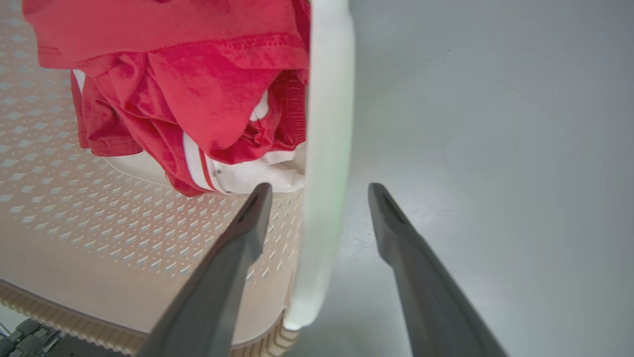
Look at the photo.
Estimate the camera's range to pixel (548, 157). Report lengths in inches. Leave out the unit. 8.2
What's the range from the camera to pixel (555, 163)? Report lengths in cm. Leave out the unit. 20.8
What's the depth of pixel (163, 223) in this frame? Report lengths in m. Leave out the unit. 0.231
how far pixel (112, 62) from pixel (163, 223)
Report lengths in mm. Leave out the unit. 145
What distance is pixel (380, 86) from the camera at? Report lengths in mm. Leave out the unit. 212
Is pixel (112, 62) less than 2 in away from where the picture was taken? No.
